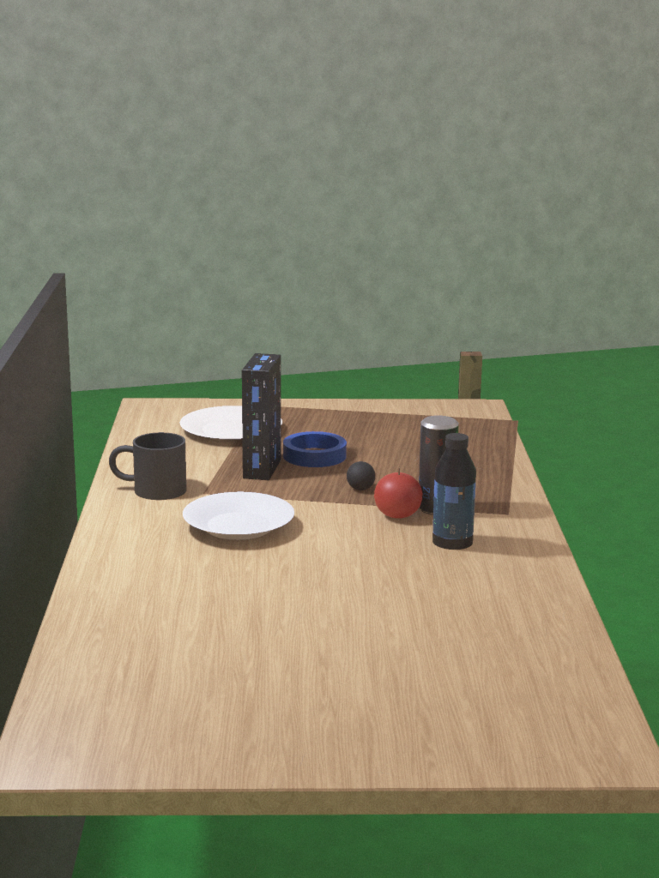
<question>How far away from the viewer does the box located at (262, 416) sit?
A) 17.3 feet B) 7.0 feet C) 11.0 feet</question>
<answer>B)</answer>
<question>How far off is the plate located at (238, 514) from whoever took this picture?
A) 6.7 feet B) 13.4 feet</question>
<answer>A)</answer>
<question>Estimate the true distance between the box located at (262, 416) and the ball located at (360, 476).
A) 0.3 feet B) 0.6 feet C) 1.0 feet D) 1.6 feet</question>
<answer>B)</answer>
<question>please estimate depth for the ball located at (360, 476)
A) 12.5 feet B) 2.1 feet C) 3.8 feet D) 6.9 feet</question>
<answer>D)</answer>
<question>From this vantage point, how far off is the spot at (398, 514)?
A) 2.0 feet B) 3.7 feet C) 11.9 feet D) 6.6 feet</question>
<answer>D)</answer>
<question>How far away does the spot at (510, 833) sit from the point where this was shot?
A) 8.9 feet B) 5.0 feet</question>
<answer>A)</answer>
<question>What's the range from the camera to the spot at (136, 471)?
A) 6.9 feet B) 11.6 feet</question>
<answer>A)</answer>
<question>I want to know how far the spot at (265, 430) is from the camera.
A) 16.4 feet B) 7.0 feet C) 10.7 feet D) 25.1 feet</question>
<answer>B)</answer>
